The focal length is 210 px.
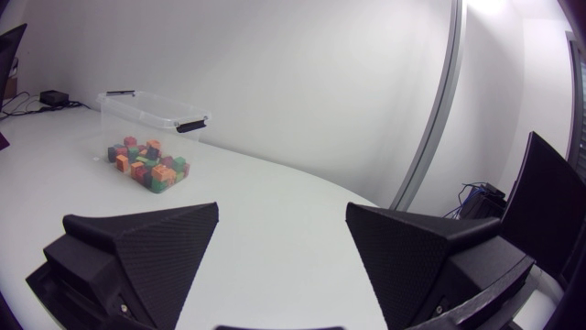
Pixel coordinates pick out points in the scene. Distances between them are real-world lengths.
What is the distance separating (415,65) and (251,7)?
0.72 meters

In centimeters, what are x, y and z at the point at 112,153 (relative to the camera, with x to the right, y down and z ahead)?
(-44.0, -0.2, 39.7)

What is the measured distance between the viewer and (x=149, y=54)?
0.66 metres

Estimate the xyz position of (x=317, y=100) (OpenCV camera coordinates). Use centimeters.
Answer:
(12.4, -20.6, 76.9)

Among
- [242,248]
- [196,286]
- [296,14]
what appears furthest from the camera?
[296,14]

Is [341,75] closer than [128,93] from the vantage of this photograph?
No

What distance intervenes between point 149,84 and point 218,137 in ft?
1.27

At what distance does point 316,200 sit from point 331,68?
0.49 meters

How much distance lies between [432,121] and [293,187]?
53.5cm

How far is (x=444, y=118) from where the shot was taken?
0.55 m

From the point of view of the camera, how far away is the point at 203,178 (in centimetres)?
53.5

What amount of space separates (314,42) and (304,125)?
0.32 metres

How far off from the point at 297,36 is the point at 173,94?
0.53m

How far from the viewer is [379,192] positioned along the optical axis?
914 mm

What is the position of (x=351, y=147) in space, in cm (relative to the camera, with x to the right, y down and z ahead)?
(27.6, -3.1, 83.5)

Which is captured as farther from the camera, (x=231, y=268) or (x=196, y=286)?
(x=231, y=268)

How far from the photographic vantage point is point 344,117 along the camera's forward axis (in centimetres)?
79.4

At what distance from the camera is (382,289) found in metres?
0.06

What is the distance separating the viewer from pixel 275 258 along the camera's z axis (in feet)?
1.15

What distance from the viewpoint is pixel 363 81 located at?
749 mm

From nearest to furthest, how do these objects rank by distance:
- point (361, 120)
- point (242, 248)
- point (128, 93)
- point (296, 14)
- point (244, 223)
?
point (242, 248) < point (244, 223) < point (128, 93) < point (296, 14) < point (361, 120)

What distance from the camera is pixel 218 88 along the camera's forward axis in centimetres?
73.5

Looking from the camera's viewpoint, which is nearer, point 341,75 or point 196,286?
point 196,286
